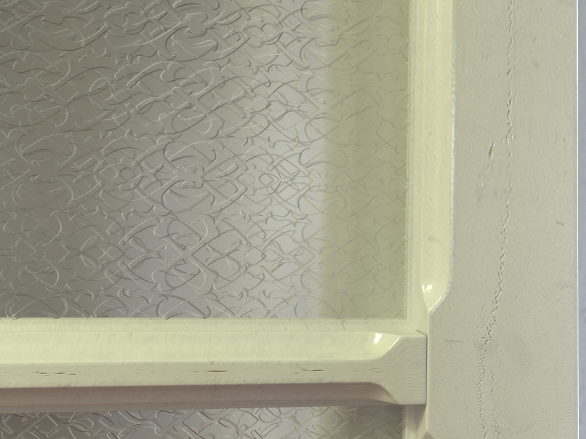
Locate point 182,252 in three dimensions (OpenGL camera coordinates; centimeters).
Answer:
(-5, -2, -30)

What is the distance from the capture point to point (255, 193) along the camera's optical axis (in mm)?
300

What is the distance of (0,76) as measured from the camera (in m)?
0.28

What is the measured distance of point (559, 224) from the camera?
1.02 ft

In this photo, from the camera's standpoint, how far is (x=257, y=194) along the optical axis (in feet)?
0.99

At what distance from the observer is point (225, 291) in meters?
0.30

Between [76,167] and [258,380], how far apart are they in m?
0.13

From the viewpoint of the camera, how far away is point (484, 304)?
303 mm

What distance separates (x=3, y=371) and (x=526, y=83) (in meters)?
0.27

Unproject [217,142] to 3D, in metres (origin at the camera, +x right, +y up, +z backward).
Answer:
(-0.04, 0.04, -0.30)

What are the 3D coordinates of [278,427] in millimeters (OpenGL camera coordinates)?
(-7, -97, -303)

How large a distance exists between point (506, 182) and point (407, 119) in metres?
0.06

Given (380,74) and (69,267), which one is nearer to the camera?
(69,267)

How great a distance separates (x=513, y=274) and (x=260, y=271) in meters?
0.12

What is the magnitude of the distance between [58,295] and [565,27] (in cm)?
27

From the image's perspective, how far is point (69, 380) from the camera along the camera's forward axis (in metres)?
0.27

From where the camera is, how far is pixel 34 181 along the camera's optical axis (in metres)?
0.28

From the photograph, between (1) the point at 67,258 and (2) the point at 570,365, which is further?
(2) the point at 570,365

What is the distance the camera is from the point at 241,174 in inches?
11.8

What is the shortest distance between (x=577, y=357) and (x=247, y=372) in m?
0.16

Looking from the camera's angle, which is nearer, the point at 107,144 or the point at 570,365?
the point at 107,144
